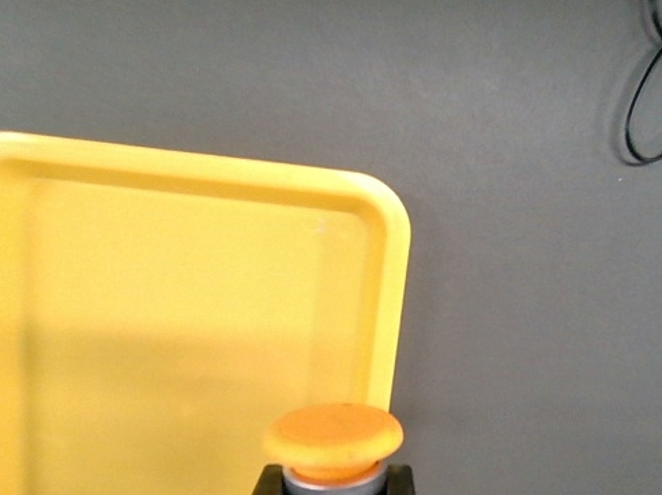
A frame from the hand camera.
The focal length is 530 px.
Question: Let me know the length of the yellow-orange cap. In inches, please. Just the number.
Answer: 1.4

